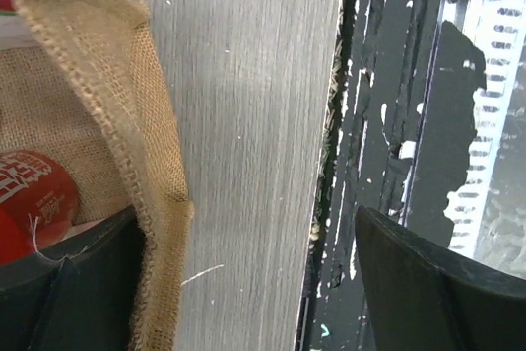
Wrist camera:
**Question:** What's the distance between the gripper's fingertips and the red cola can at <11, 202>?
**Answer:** ~105 millimetres

